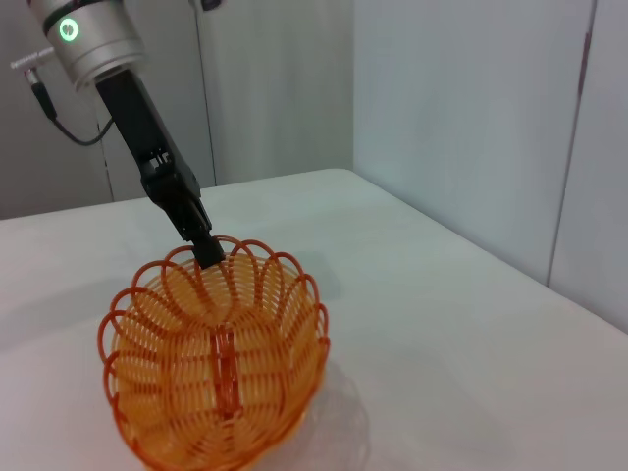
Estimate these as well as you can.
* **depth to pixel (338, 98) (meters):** 1.001
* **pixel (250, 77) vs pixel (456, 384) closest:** pixel (456, 384)
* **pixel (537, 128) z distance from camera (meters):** 0.562
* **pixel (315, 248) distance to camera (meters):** 0.660
